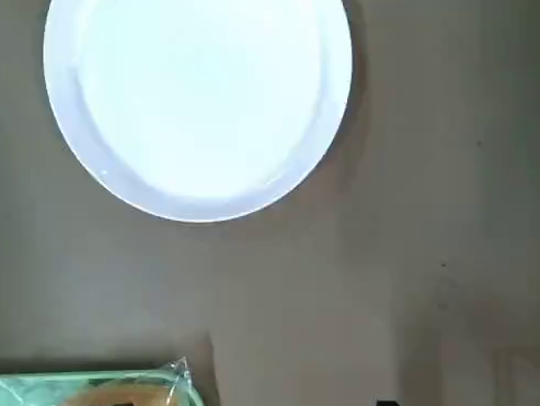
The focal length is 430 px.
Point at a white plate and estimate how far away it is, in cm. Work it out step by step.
Pixel: (199, 102)
Edges: (52, 106), (345, 106)
Span in the image = 345 - 52 = 293 px
Real span ~ 18.3 cm
Distance = focal length * real span / span in the image = 430 * 18.3 / 293 = 26.9 cm
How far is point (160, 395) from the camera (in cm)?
28.1
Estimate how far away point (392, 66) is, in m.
0.266
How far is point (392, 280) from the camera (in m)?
0.287
